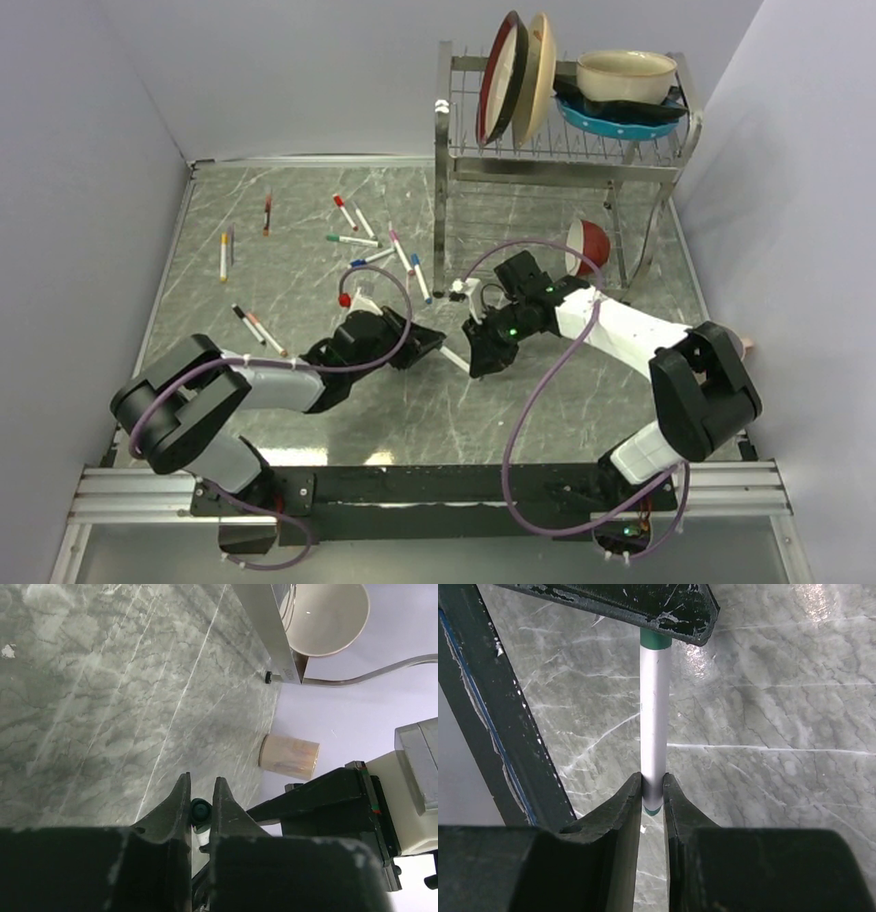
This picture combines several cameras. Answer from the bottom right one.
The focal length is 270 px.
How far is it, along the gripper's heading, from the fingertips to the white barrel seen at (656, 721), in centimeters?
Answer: 0.7 cm.
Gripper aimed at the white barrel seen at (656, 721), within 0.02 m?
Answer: no
